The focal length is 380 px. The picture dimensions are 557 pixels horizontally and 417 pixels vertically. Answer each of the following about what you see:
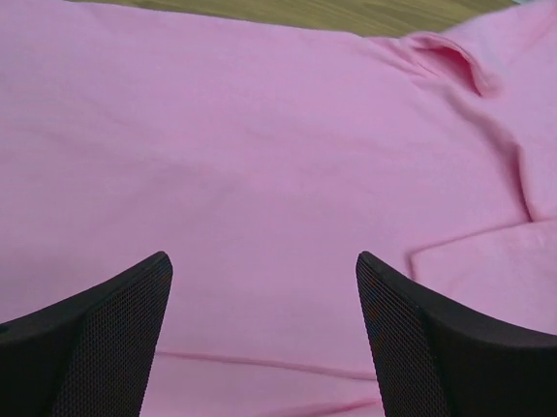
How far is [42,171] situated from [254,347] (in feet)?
0.62

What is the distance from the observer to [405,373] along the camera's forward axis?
0.313 ft

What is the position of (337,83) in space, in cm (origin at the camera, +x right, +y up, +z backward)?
(5.0, 10.5, -32.1)

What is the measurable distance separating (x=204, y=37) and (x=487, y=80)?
0.26 m

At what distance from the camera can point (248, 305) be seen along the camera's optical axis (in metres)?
0.27

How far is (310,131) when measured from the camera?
1.003 feet

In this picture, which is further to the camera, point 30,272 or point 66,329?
point 30,272

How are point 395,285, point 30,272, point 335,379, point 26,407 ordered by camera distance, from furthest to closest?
1. point 335,379
2. point 30,272
3. point 395,285
4. point 26,407

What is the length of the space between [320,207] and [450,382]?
0.739ft

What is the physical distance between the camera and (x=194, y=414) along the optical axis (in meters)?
0.24

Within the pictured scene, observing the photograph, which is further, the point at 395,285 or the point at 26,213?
the point at 26,213

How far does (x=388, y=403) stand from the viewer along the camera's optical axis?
0.11 meters

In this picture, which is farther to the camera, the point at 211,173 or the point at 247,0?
the point at 247,0

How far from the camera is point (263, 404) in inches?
9.92

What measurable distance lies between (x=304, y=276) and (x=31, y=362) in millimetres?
222

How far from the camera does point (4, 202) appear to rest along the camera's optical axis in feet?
0.81

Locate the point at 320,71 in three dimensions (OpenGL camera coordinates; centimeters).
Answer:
(3.5, 11.6, -32.0)

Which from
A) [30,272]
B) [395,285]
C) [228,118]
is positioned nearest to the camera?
[395,285]

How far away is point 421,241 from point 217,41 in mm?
231

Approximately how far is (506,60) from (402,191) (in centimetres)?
18.6

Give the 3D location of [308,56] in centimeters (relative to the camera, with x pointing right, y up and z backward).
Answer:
(2.5, 12.8, -32.1)

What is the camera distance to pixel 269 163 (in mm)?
292

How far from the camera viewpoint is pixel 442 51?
0.35 m
